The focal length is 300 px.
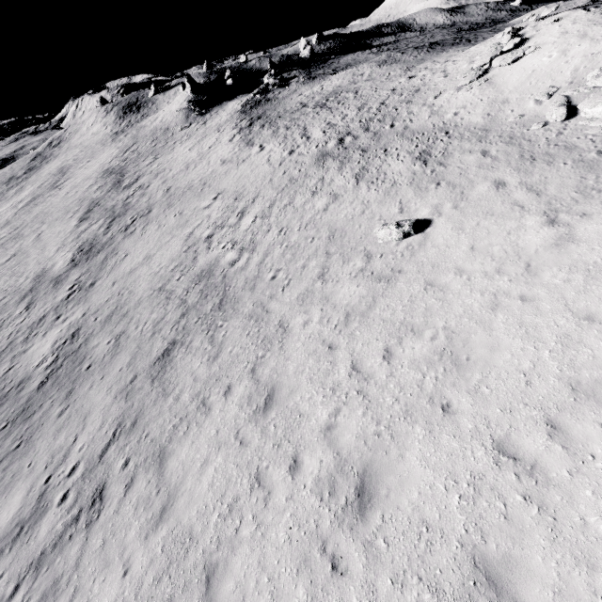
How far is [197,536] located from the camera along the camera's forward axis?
7.82 m

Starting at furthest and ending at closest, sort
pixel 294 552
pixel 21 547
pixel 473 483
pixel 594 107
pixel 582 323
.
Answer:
pixel 594 107
pixel 21 547
pixel 582 323
pixel 294 552
pixel 473 483

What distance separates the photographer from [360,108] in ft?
87.3

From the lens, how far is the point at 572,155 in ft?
39.9

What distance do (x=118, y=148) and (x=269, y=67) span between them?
1670 inches

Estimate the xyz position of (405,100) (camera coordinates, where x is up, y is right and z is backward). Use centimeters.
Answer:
(1582, 826, -2372)

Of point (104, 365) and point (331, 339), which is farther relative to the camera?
point (104, 365)

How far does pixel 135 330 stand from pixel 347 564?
48.6 ft

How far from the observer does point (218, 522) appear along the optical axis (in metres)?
7.84

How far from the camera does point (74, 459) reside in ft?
37.3

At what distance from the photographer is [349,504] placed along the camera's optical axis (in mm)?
6832

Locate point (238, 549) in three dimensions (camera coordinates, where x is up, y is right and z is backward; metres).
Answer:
(-5.92, -1.49, -7.17)

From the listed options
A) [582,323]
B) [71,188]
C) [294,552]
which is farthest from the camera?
[71,188]

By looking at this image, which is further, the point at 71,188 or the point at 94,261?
the point at 71,188

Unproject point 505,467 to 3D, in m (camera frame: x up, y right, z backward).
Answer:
(-3.35, 4.13, -6.08)

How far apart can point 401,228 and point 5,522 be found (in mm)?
18275

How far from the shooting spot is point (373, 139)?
21.2 m

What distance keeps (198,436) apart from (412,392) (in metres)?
7.14

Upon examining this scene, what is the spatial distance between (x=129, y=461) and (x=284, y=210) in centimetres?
1550

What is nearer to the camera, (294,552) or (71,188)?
(294,552)

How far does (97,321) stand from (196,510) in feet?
46.9

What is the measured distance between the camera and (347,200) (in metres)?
17.4

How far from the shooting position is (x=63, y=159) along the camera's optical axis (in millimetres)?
62875
